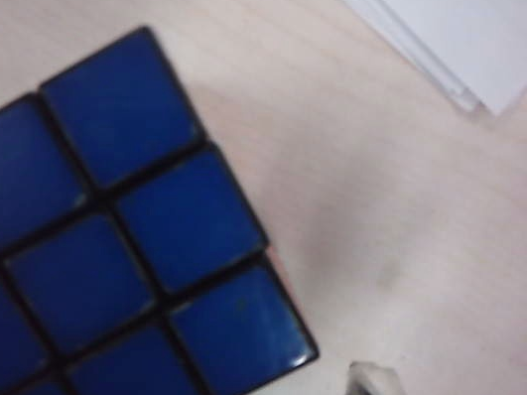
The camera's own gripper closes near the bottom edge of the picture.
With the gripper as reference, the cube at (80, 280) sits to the left.
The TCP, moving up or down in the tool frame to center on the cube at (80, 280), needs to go 1.5 inches up.
